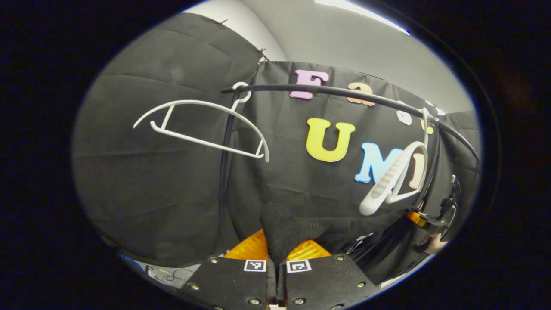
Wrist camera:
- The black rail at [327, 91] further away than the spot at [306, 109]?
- no
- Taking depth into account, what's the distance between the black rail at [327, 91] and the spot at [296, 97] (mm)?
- It comes to 945 mm.
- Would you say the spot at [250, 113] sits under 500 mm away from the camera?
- no
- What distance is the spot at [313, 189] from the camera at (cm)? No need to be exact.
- 92 cm, roughly.
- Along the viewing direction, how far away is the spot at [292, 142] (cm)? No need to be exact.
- About 104 cm.
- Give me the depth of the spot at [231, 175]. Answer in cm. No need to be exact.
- I'd say 116 cm.
